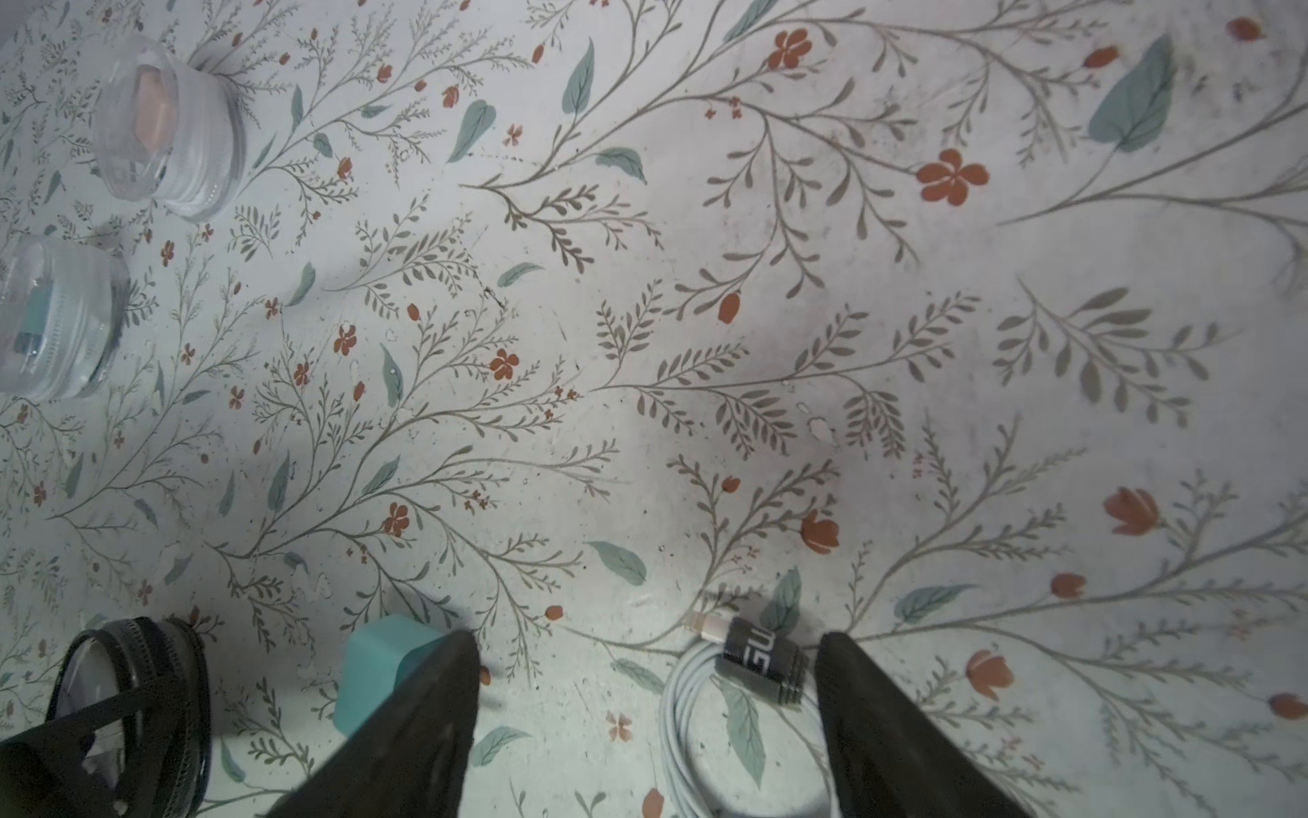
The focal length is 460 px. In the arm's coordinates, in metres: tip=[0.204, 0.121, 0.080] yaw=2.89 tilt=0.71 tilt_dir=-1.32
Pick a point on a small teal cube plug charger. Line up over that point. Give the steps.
Small teal cube plug charger: at (386, 665)
Where the gripper would land: (728, 584)
Offset right in the image ≈ -0.129 m
Offset up in the image ≈ -0.033 m
Image right, in the arm's axes = (cos(yaw), sin(yaw)) = (cos(2.89), sin(2.89)) = (-0.969, 0.249)
Image up, in the arm's axes = (-sin(yaw), cos(yaw)) = (-0.249, -0.969)
Move = offset right × image right + offset up × image up = -0.129 × (-0.969, 0.249) + (-0.033) × (-0.249, -0.969) = (0.133, 0.000) m
Goal = tip + move = (0.204, 0.121) + (0.133, 0.000) = (0.337, 0.121) m
Distance to move = √(0.133² + 0.000²) = 0.133 m
Lined up to begin with (within 0.02 m)? 0.133 ≥ 0.02, so no
